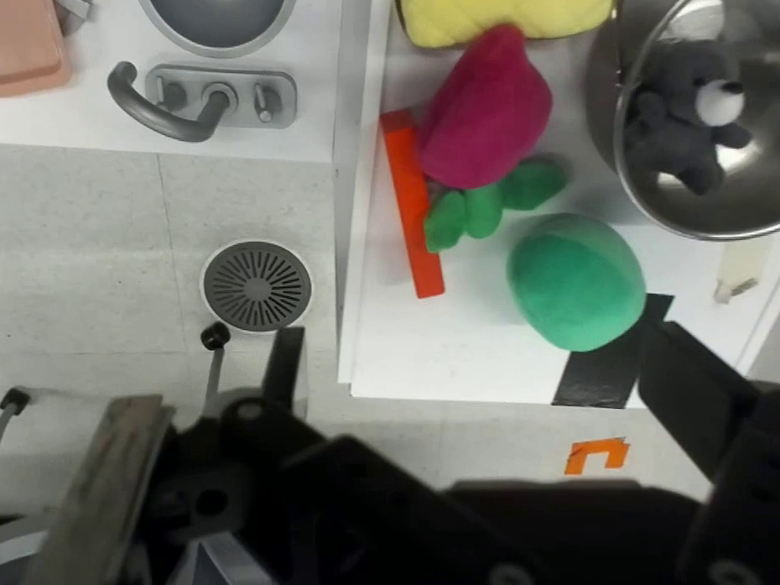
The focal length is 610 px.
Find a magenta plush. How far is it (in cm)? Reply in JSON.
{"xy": [489, 106], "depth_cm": 24.0}
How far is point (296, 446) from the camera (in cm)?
10.0
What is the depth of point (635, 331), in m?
0.369
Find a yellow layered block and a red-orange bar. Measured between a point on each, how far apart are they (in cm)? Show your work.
Yellow layered block: pixel (509, 9), depth ≈ 22.7 cm
Red-orange bar: pixel (413, 204), depth ≈ 28.6 cm
Offset across the image ≈ 7.1 cm
Depth offset = 28.6 − 22.7 = 5.9 cm
Distance = √(offset across the image² + depth offset²) = √(7.1² + 5.9²) = 9.2 cm
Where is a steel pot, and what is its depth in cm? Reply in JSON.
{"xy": [770, 123], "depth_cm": 28.8}
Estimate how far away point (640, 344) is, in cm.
37.4
